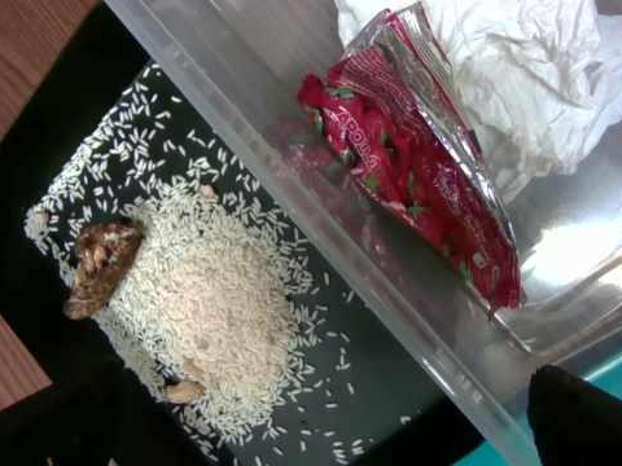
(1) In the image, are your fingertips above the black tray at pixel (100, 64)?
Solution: No.
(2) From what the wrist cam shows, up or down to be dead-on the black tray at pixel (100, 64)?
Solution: Camera frame says up.
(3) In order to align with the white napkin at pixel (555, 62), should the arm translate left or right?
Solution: Right, that's it.
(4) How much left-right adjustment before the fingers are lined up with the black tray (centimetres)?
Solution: That's 12.5 cm left.
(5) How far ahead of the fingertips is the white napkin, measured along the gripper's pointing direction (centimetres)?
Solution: Around 10.4 cm to go.
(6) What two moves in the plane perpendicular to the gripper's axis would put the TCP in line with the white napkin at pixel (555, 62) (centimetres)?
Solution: You'd move 8.8 cm right and 6.1 cm up.
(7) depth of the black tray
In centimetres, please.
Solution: The camera is 22.7 cm from the black tray.
